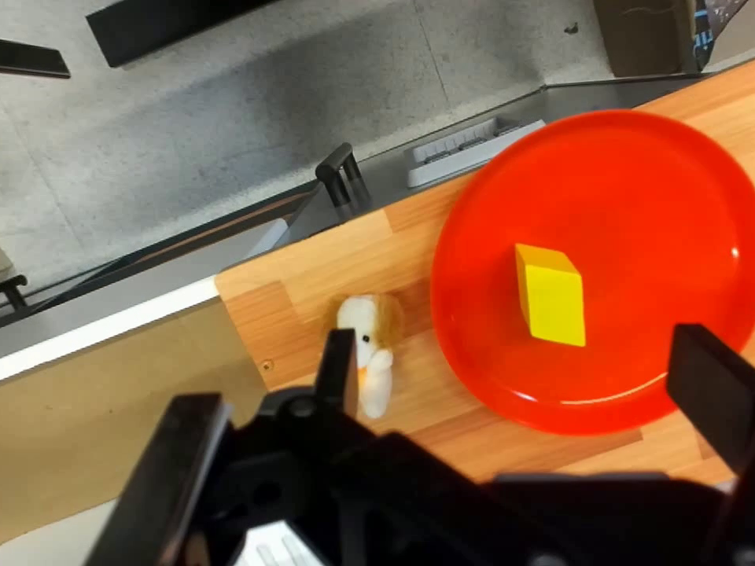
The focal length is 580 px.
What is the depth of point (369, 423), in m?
0.35
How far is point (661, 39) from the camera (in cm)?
61.6
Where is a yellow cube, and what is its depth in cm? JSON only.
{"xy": [555, 306], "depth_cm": 27.7}
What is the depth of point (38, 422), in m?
0.45
